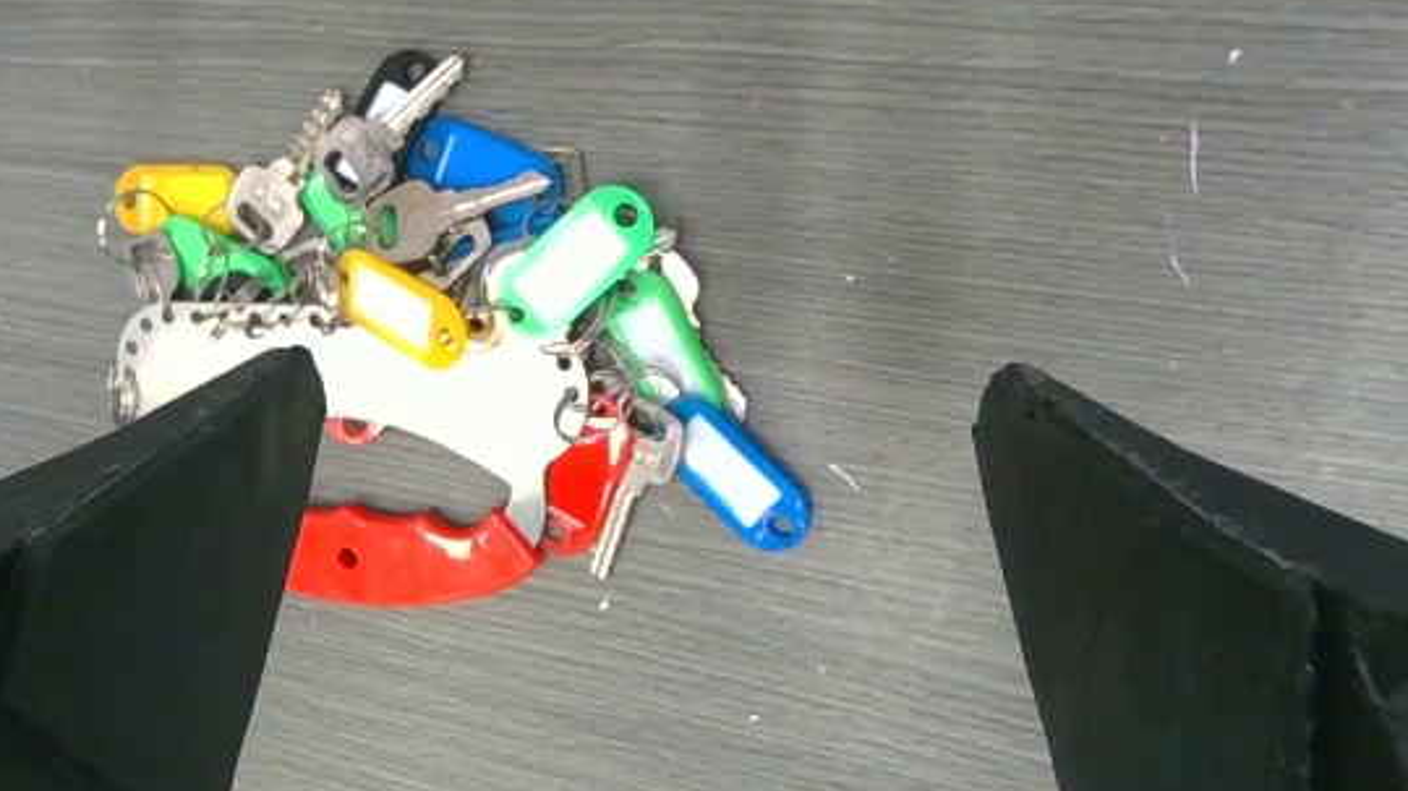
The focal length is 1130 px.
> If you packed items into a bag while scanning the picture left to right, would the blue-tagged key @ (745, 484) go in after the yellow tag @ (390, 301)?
yes
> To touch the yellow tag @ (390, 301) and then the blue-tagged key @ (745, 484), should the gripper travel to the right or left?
right
